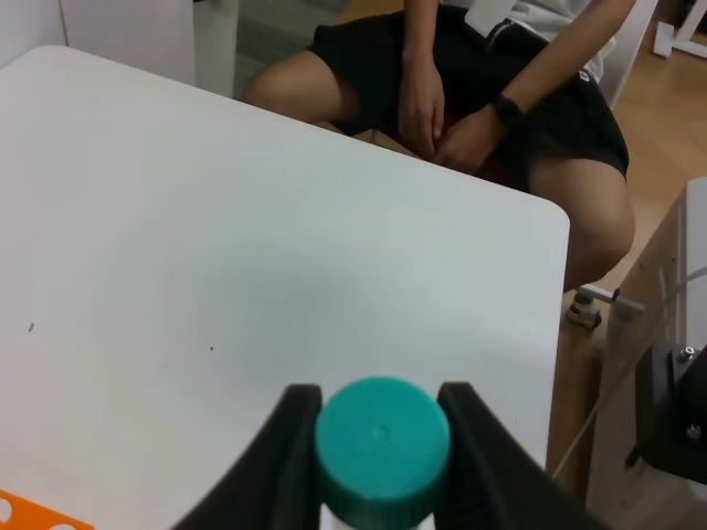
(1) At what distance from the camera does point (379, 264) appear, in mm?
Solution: 547 mm
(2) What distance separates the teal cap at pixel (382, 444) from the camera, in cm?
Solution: 9.7 cm
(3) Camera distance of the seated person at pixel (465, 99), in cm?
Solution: 120.1 cm
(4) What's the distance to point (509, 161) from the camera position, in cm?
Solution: 114.5 cm
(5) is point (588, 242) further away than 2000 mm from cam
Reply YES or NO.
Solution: NO
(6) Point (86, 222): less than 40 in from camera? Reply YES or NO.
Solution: YES
